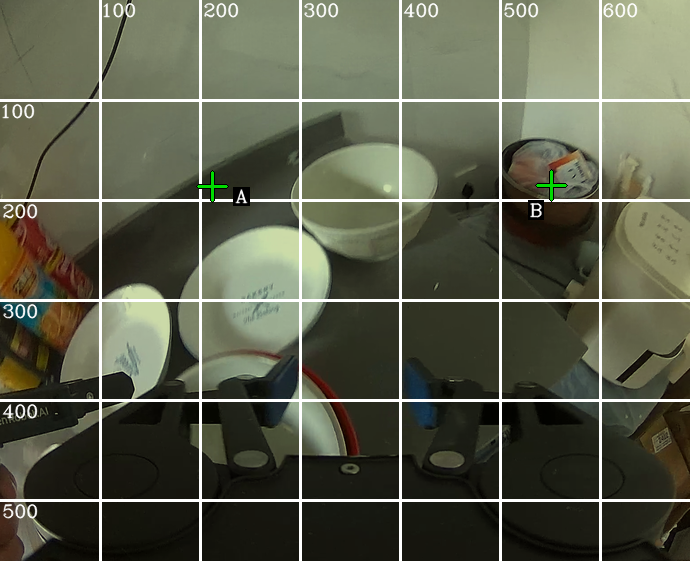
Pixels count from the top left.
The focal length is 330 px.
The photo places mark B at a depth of 56 cm.
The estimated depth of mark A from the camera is 50 cm.
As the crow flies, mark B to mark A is 64 cm.
